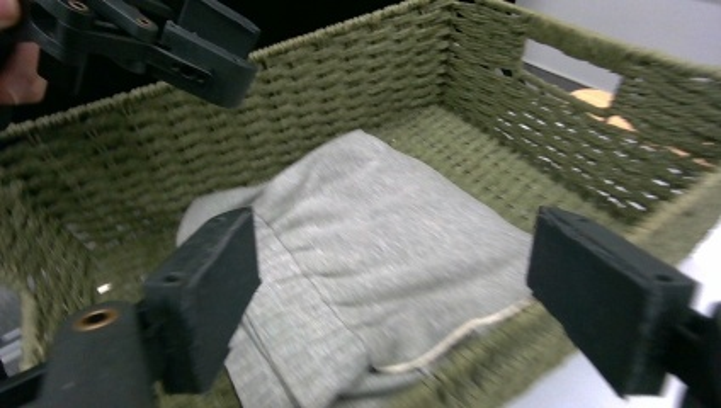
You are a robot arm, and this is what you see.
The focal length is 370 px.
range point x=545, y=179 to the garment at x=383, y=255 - 17 centimetres.
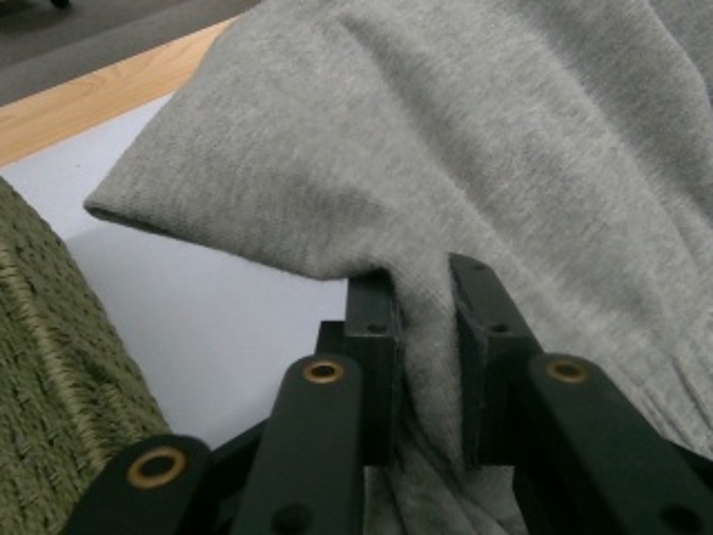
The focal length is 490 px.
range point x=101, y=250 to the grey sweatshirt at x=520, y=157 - 29 centimetres.
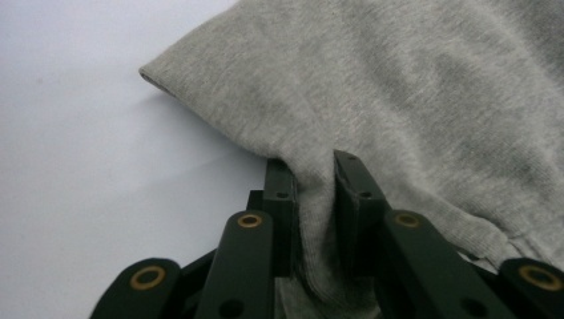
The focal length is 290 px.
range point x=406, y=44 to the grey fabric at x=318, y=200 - 7 centimetres.
